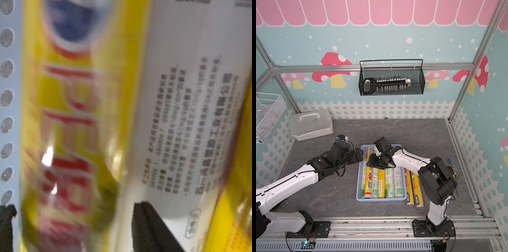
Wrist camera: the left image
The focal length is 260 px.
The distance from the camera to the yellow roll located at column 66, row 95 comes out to 76 mm.
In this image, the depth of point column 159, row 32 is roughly 85 mm.
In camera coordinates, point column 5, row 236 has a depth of 85 mm.
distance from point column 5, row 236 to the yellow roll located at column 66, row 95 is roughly 49 mm
